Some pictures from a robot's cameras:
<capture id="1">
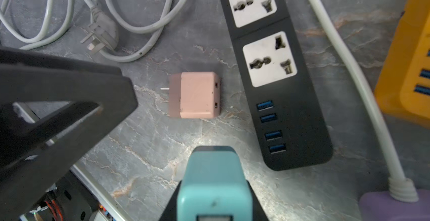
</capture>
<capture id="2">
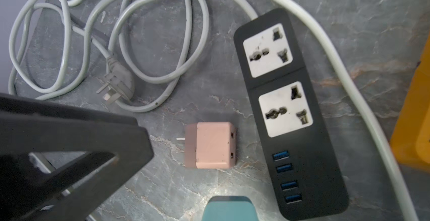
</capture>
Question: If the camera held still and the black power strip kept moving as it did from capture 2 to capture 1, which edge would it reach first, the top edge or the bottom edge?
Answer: the top edge

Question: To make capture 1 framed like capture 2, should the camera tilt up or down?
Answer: up

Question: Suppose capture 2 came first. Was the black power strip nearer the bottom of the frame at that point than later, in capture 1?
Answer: yes

